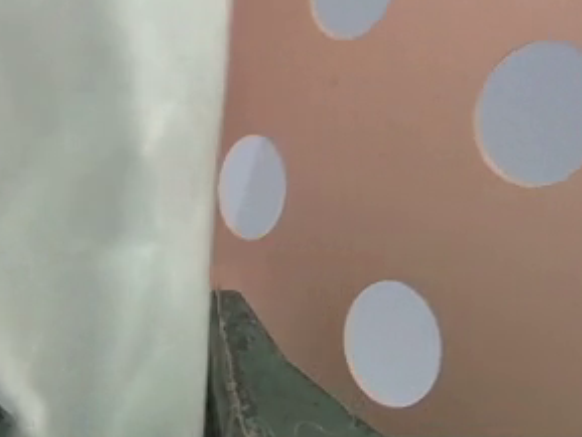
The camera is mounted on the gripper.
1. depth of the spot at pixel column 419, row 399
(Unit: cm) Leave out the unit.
14.2
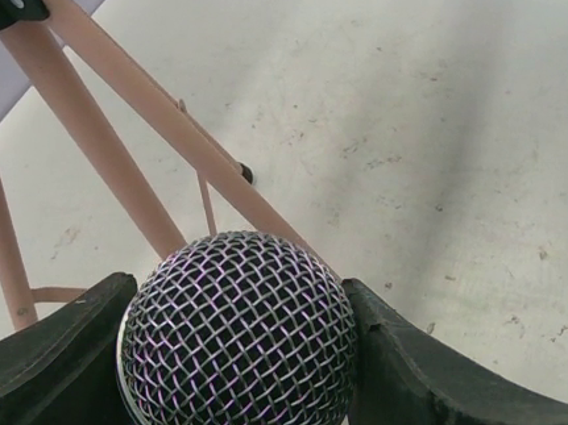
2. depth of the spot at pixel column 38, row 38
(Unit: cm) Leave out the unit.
22.4
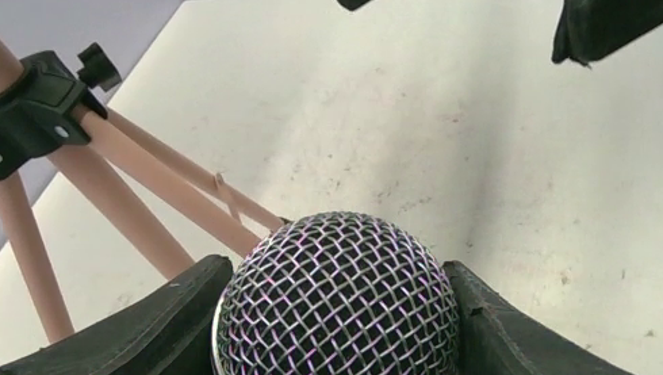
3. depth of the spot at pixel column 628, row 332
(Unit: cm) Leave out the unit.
39.8
